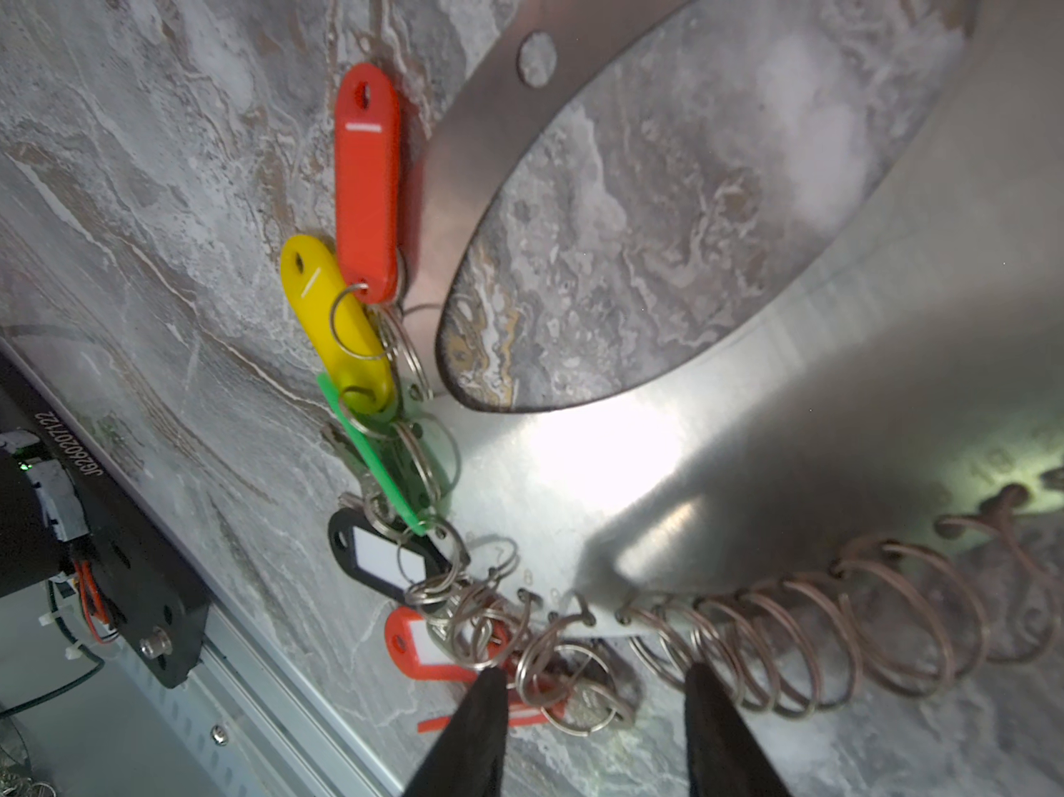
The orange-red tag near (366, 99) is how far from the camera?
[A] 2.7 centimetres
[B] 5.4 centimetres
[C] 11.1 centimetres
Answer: C
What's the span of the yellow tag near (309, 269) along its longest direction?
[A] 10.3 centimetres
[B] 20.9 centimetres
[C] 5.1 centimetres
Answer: C
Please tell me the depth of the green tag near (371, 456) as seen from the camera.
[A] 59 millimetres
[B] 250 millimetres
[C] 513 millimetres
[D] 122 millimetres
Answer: D
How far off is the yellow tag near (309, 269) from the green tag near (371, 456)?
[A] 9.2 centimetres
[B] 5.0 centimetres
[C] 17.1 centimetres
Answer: B
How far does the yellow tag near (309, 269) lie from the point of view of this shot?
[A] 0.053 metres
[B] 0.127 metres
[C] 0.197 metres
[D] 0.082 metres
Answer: B
